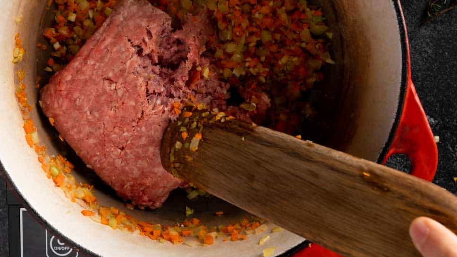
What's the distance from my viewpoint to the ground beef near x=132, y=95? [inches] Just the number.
19.3

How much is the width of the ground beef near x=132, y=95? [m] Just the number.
0.109

